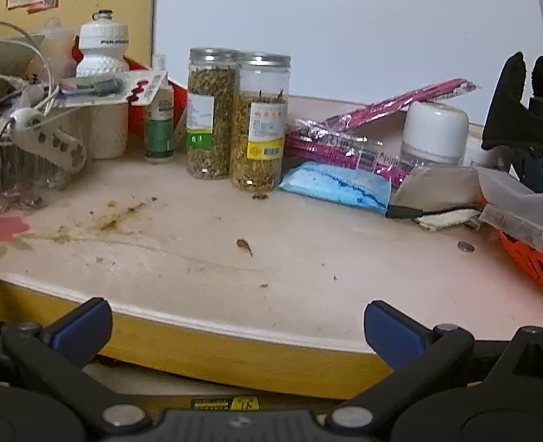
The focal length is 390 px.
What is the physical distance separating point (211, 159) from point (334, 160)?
150mm

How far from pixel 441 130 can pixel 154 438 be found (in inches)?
18.72

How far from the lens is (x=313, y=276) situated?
29.6 cm

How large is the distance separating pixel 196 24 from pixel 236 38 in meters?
0.068

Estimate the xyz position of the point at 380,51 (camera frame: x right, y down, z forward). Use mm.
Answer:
(169, -252, 533)

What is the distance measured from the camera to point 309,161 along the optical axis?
479mm

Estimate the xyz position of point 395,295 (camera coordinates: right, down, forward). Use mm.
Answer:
(94, 56, 282)

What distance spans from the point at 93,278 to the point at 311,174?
10.50 inches

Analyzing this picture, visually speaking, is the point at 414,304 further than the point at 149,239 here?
No

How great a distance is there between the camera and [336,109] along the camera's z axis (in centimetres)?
50.5

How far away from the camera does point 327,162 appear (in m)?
0.473

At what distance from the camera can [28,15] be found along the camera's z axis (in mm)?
498

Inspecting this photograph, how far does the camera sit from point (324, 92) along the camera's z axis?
0.568 meters

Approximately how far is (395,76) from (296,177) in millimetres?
257

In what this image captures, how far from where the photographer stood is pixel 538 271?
10.79 inches

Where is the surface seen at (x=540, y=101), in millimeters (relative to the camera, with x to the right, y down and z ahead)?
(258, -108, 293)

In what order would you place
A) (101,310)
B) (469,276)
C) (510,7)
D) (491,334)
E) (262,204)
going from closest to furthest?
1. (101,310)
2. (491,334)
3. (469,276)
4. (262,204)
5. (510,7)

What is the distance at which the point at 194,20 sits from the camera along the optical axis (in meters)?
0.538

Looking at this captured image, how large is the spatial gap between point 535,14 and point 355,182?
460 mm

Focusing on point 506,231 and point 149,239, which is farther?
point 149,239

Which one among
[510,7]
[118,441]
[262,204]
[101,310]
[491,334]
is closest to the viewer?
[118,441]

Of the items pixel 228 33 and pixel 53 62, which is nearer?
pixel 53 62

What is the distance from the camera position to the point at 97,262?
0.913 feet
